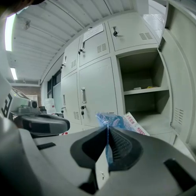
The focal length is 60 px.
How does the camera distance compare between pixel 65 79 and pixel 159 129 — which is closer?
pixel 159 129

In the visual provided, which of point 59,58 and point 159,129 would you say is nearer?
point 159,129

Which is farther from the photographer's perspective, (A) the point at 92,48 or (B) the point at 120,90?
(A) the point at 92,48

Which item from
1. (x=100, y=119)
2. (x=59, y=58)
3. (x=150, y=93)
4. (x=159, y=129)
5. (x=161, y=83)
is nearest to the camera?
(x=100, y=119)

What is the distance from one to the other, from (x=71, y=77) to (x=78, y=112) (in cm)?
30.3

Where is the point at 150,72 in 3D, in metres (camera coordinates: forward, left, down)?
(0.442, -0.551, -0.277)

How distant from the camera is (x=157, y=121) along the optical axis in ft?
0.817

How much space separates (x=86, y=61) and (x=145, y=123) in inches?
23.04

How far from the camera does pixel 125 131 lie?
0.267 ft

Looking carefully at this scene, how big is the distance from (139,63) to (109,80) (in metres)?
0.317

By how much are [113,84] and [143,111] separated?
50.3 cm

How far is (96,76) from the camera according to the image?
0.353m

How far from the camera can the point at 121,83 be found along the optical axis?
0.282 m

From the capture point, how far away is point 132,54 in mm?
247

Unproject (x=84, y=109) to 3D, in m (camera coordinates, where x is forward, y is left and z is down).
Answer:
(0.420, 0.098, 0.083)

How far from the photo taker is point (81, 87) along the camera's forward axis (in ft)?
1.401

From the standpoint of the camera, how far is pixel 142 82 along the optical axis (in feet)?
1.724

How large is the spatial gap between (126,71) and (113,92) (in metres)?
0.418

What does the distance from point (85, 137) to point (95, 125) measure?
1.113 ft

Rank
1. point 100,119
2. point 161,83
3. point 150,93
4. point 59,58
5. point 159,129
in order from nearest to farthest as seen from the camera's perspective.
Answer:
point 100,119
point 159,129
point 161,83
point 150,93
point 59,58

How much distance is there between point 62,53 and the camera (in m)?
1.546

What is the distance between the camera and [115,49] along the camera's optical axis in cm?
28.0

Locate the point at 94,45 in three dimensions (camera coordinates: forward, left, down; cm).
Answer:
(36.3, 4.2, -39.7)
